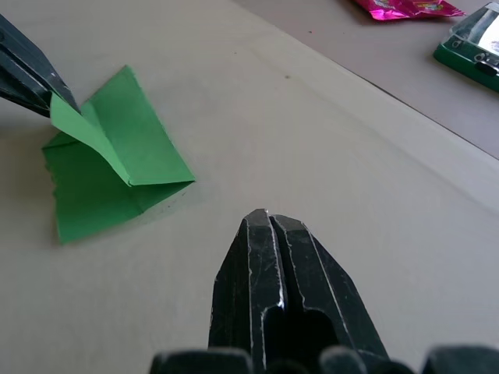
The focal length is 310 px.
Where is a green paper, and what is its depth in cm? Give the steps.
Pixel: (111, 136)
Opposite edges: (52, 172), (163, 129)
Apparent size = √((163 - 52)² + (172 - 129)²) = 119 px
Real size ≈ 6.7 cm
Distance from the camera = focal length · real size / apparent size = 310 · 6.7 / 119 = 17.5 cm
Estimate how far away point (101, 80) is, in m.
0.21
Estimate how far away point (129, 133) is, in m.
0.19
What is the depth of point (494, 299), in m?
0.15
